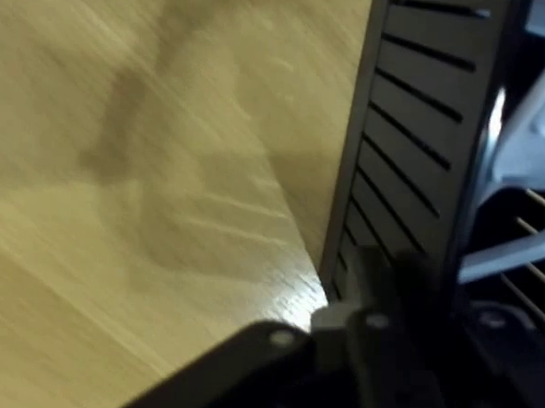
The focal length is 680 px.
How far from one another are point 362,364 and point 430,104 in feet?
0.211

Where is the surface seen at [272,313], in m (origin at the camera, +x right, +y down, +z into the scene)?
(0.000, 0.039, 0.238)

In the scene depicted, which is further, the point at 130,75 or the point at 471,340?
the point at 130,75

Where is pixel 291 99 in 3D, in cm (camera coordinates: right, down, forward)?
(0.6, -3.3, 21.3)

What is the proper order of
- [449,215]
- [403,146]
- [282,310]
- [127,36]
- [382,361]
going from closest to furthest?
[382,361] → [449,215] → [403,146] → [127,36] → [282,310]

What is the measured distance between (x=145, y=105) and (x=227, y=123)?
0.085 ft

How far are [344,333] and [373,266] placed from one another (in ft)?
0.093

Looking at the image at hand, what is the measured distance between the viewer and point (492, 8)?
122 millimetres

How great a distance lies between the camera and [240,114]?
21.3cm

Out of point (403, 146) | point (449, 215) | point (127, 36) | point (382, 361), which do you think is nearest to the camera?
point (382, 361)

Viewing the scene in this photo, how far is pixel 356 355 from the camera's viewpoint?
0.113 m

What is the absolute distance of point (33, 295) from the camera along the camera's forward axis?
224mm

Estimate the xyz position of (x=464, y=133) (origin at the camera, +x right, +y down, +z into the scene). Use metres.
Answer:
(0.036, -0.013, 0.128)

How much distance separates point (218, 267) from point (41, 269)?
0.058 m

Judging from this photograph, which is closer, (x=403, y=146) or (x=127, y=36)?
(x=403, y=146)

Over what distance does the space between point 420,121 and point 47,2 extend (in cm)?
11.3

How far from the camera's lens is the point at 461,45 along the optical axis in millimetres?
134

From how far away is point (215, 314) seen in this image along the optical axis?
0.773 ft

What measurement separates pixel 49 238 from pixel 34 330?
3.4 centimetres

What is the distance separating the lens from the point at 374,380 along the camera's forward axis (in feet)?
0.330

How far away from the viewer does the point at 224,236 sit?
0.226 metres

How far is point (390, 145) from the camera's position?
169 millimetres
